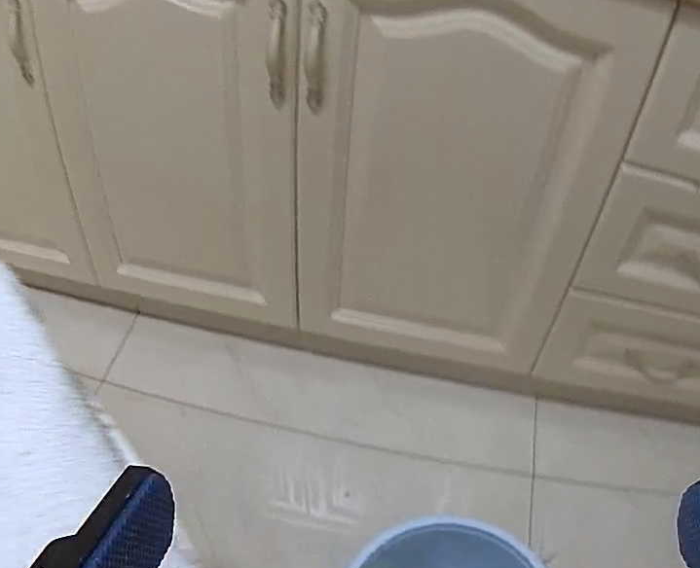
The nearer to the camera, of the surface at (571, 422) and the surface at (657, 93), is the surface at (657, 93).
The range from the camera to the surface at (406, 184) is 87 cm.
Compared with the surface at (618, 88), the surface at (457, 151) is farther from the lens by 12 cm.
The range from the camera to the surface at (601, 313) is 96 cm.
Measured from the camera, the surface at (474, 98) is 76 cm away.
